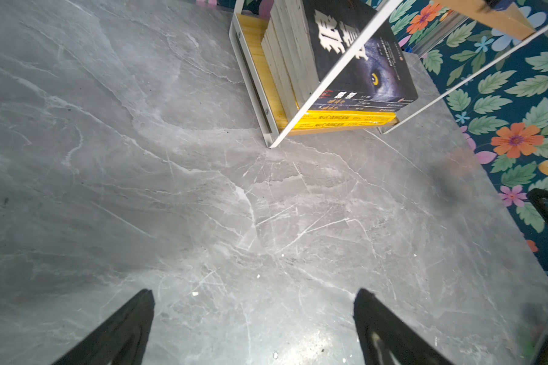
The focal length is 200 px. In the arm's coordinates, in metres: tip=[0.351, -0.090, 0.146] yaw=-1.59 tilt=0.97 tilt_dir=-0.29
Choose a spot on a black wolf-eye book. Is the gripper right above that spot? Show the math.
Black wolf-eye book: pixel (369, 63)
Spot straight below the gripper: (205, 297)
Gap right in the picture ≈ 0.175 m
Gap up in the picture ≈ 0.261 m
Picture right, in the arm's axes = (cos(yaw), sin(yaw)) = (cos(-1.59), sin(-1.59)) = (-0.019, -1.000)
Picture up, in the arm's axes = (-sin(yaw), cos(yaw)) = (1.000, -0.019)
Move = gap right · picture right + gap up · picture up = 0.175 · (-0.019, -1.000) + 0.261 · (1.000, -0.019) = (0.258, -0.180) m
New position = tip + move = (0.351, -0.090) + (0.258, -0.180) = (0.609, -0.270) m
Length of the move = √(0.258² + (-0.180)²) = 0.315 m
Lined up (within 0.02 m)? 0.315 ≥ 0.02, so no
